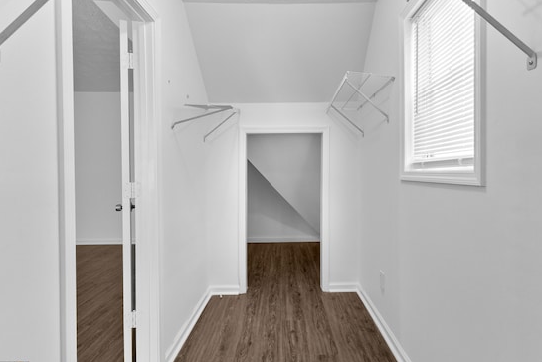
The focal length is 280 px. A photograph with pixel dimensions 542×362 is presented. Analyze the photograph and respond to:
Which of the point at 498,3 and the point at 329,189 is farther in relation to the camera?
the point at 329,189

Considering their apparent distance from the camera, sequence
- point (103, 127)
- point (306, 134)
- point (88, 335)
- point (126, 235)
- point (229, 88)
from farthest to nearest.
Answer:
1. point (103, 127)
2. point (306, 134)
3. point (229, 88)
4. point (88, 335)
5. point (126, 235)

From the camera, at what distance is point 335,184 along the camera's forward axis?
279 cm

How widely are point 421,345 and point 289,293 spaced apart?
144 cm

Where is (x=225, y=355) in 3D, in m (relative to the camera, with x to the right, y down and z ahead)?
(-0.29, 1.14, 1.89)

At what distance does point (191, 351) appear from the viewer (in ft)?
6.38

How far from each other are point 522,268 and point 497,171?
309 millimetres

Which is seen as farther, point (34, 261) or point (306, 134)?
point (306, 134)

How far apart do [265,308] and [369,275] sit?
0.95m

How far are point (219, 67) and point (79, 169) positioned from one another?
3320mm

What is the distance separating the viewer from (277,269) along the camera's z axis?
3474 mm

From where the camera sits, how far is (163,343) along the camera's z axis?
1.74 m

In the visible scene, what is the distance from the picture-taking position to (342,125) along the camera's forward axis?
2754 mm

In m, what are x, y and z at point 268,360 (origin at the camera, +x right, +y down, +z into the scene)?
(-0.01, 1.14, 1.82)

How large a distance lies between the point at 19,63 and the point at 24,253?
0.53 m

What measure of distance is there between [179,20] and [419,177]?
1.95 meters

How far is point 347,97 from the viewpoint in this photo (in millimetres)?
2571

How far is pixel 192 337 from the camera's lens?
211cm

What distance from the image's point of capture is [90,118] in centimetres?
443

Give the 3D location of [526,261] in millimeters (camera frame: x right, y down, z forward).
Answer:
(767, 239, 806)

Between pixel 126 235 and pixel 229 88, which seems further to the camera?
pixel 229 88

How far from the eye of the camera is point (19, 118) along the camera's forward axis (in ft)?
2.61

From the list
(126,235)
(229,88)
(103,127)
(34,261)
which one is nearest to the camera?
(34,261)
